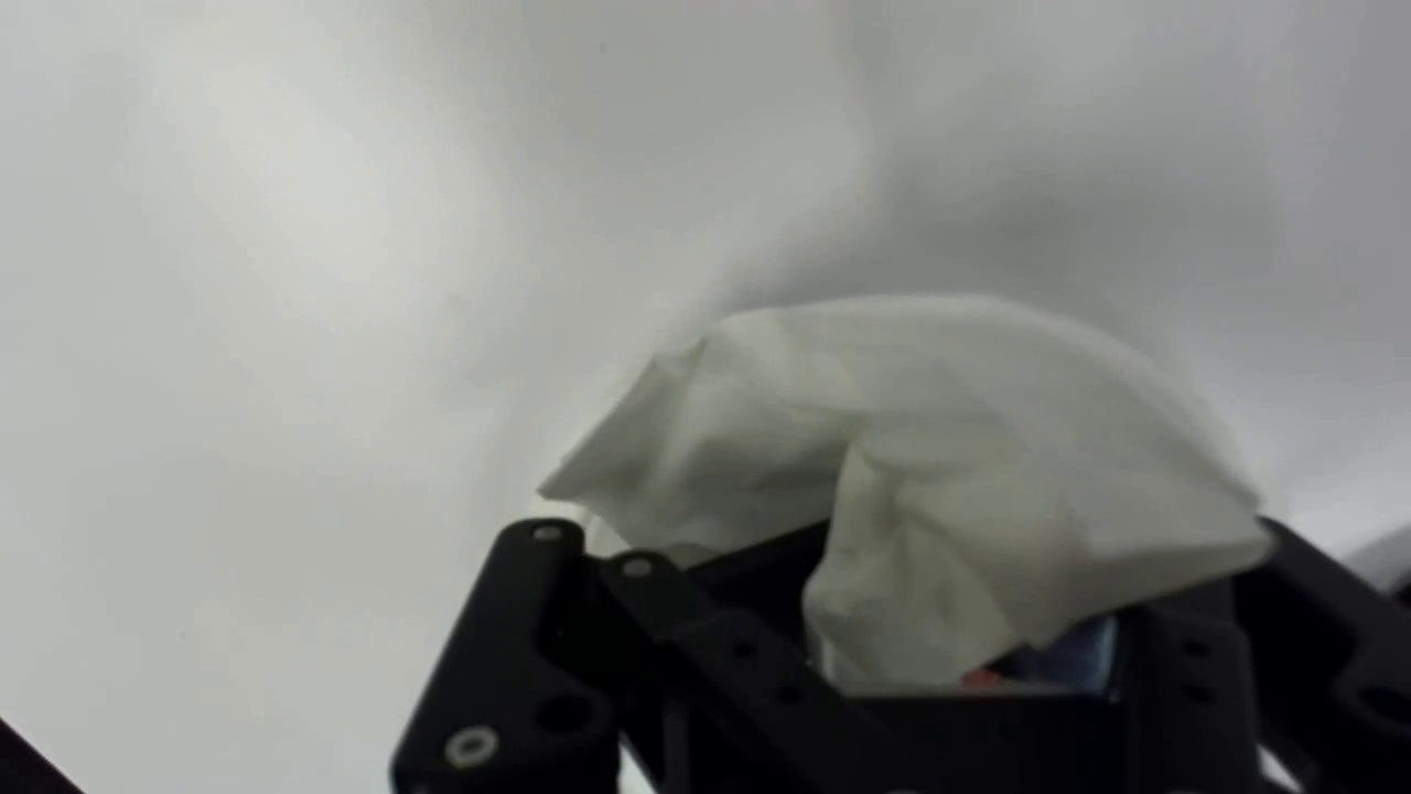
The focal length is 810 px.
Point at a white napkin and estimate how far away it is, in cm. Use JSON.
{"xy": [1021, 475], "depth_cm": 12.3}
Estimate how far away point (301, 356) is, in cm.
15.9
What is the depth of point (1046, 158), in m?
0.134
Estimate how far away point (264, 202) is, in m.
0.144
